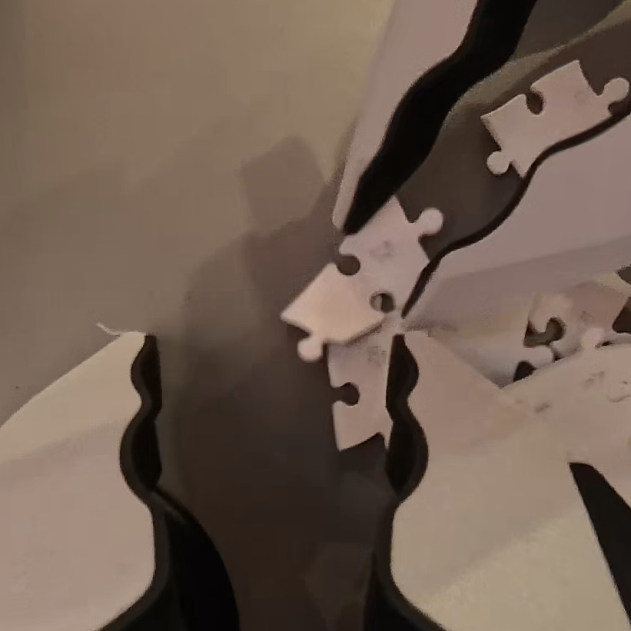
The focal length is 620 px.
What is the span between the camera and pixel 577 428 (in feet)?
0.52

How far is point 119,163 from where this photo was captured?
0.485 feet

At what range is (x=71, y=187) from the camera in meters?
0.14

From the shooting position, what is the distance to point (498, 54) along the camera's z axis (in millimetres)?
118

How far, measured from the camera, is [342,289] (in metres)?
0.15

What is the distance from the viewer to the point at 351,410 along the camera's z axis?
147 mm

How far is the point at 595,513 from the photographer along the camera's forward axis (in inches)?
3.22

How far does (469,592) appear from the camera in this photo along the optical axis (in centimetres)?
6.9

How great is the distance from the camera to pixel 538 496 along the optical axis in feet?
0.28
